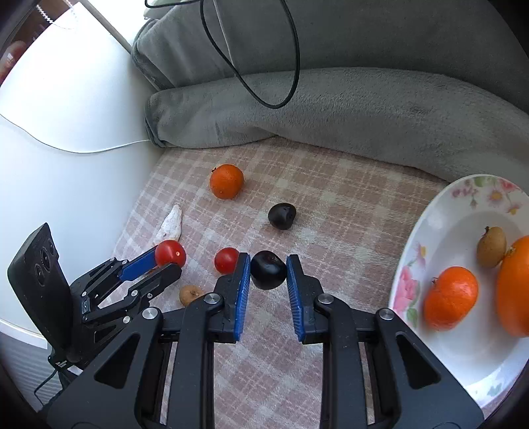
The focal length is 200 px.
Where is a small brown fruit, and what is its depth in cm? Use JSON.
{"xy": [191, 294], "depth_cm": 16.5}
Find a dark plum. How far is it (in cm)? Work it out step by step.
Position in the image: (267, 270)
Opposite edges: (264, 250), (271, 289)
Apparent size = √((271 - 264)² + (289 - 250)²) = 40 px
True size ≈ 2.5 cm
Distance from the camera = focal length × true size / apparent size = 200 × 2.5 / 40 = 12.5 cm
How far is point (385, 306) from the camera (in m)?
0.12
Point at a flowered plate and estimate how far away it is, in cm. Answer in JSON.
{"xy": [426, 238], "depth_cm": 9.8}
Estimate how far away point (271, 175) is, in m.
0.21
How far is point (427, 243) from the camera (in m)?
0.10
